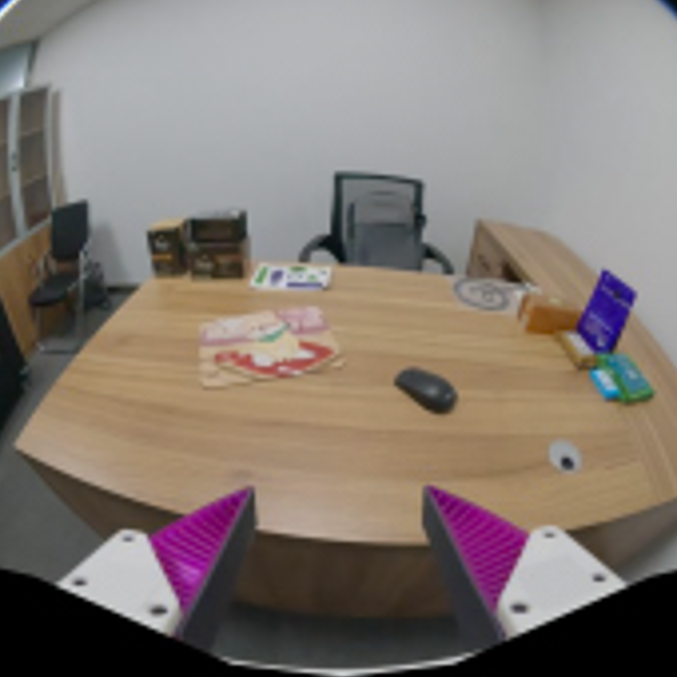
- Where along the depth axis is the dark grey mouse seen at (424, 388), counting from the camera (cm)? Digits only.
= 54.0
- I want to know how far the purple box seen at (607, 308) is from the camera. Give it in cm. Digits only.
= 65.4
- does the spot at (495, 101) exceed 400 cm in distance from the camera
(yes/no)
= No.
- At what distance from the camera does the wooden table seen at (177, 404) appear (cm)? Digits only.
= 52.0
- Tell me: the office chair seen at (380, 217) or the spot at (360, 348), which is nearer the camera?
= spot at (360, 348)
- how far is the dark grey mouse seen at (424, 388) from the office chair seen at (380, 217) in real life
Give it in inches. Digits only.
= 42.9
